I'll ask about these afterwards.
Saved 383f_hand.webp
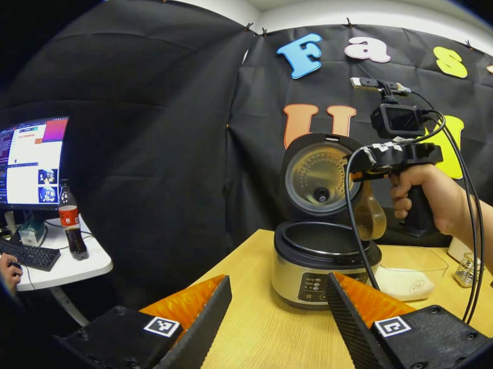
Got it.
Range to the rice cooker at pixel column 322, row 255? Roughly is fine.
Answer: Roughly 28cm
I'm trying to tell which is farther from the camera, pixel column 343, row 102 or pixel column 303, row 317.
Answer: Pixel column 343, row 102
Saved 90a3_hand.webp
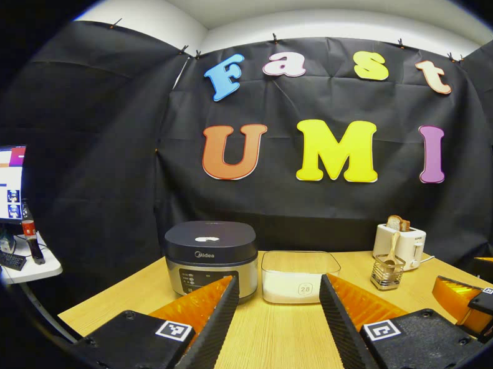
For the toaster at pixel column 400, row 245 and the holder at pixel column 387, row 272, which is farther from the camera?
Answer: The toaster
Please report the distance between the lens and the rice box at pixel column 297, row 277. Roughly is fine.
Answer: Roughly 36cm
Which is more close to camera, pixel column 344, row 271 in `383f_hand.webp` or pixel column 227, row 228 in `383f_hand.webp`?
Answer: Pixel column 344, row 271 in `383f_hand.webp`
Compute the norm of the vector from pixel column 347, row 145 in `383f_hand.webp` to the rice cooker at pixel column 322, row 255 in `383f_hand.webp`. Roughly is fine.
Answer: Roughly 27cm
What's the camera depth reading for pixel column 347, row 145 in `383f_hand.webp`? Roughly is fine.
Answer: Roughly 38cm
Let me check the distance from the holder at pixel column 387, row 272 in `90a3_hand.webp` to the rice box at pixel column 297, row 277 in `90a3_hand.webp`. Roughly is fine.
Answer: Roughly 25cm
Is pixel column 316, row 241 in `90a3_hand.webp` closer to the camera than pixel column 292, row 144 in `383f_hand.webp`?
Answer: No
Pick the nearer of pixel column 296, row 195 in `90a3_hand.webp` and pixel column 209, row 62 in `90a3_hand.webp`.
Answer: Pixel column 296, row 195 in `90a3_hand.webp`
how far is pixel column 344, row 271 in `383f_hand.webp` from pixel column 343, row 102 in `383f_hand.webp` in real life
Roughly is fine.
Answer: Roughly 74cm
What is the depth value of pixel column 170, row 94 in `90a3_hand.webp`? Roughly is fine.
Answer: Roughly 99cm
